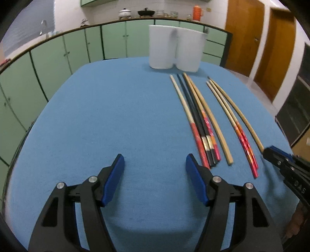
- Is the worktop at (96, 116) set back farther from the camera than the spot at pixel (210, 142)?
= yes
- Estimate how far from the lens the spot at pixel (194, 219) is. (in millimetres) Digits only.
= 85
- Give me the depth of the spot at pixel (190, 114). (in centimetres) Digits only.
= 17.1
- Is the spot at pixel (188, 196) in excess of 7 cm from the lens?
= yes
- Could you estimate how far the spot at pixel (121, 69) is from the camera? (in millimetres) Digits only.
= 294
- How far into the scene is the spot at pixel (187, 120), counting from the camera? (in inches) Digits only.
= 6.8
